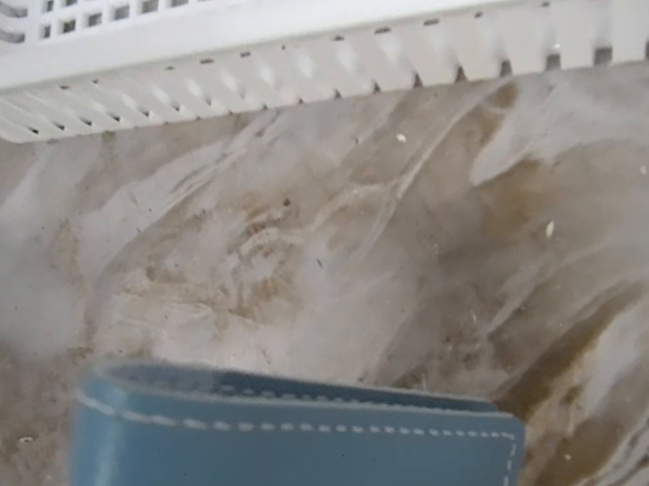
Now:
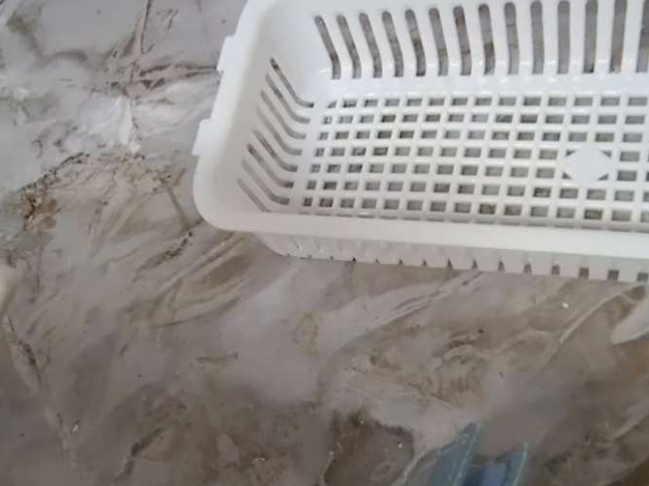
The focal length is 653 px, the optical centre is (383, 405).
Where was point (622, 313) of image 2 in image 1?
[485, 133]
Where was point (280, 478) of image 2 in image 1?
[52, 462]
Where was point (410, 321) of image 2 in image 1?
[192, 206]
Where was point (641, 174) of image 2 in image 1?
out of view
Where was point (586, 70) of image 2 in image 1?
out of view
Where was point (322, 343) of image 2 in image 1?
[85, 261]
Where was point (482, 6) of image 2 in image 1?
out of view
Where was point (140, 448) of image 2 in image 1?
out of view
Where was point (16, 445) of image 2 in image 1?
out of view
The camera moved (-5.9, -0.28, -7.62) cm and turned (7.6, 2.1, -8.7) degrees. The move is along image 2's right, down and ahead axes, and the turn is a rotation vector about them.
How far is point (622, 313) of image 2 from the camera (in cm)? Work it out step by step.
In image 1: (485, 133)
Lens distortion: small, but non-square pixels can throw off triangulation
Estimated depth ~ 22.4 cm
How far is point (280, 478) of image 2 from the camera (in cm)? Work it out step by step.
In image 1: (52, 462)
Lens distortion: small
With the camera's turn undone = (52, 462) rotated by (-7.6, -2.1, 8.7) degrees = (4, 498)
Disparity in x = 4 - 280 = -276 px
Pixels from centre = 4 - 383 = -379 px
Depth = (focal length * move right - pixels from centre * move ahead) / disparity = (653 * (-5.9) - (-379) * (-7.62)) / (-276) = (-3852.7 - 2887.98) / (-276) = -6740.68 / (-276) = 24.4 cm
